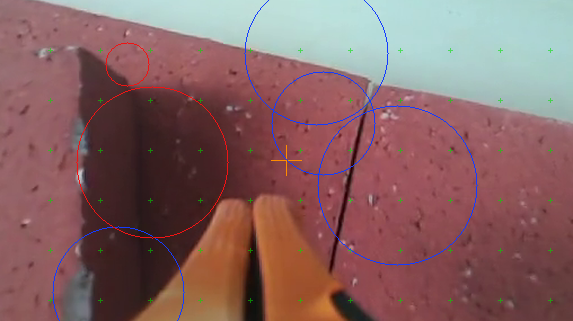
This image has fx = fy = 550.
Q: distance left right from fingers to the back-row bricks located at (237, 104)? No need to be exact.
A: Estimate: 6 mm to the left.
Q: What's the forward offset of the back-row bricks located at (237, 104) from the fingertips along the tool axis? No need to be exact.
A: 82 mm along the approach axis.
